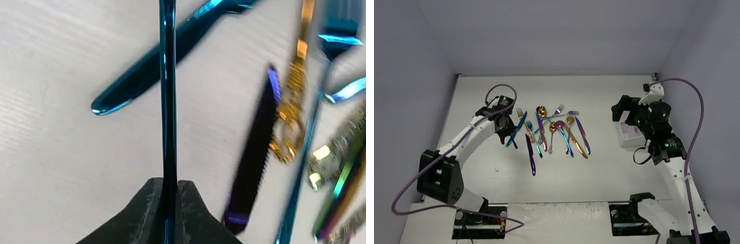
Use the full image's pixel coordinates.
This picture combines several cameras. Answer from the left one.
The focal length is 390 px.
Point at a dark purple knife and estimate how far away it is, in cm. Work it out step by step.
Pixel: (255, 148)
Edge pixels: (244, 147), (268, 154)
Apparent size = √((268 − 244)² + (154 − 147)²) = 25 px
Physical size ≈ 1.7 cm
Distance from the camera = focal length × physical size / apparent size = 390 × 1.7 / 25 = 26.5 cm
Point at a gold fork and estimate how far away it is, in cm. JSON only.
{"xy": [301, 68], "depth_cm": 23.8}
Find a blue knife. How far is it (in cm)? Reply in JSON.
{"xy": [210, 9], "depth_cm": 21.7}
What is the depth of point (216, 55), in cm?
22.9
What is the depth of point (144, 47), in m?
0.221
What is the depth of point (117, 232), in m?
0.092
